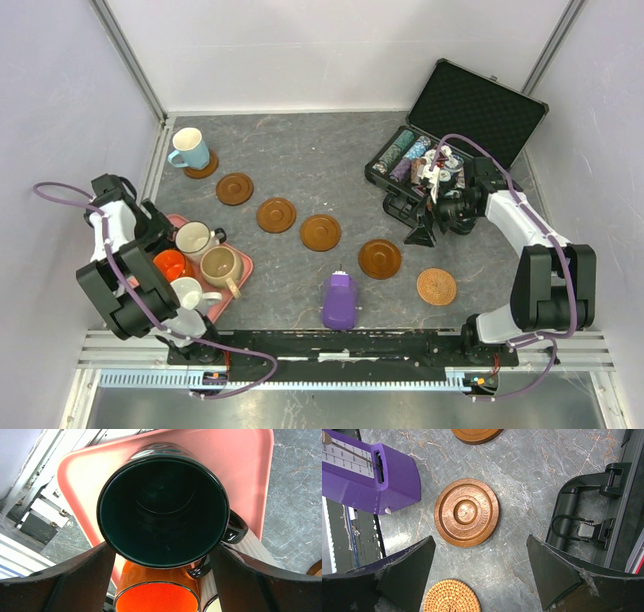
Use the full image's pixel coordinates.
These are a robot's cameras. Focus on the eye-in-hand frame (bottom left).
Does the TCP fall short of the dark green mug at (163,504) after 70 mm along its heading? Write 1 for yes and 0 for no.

0

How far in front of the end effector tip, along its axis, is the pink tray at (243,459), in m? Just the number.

0.076

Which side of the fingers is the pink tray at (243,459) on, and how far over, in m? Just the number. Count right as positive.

+0.085

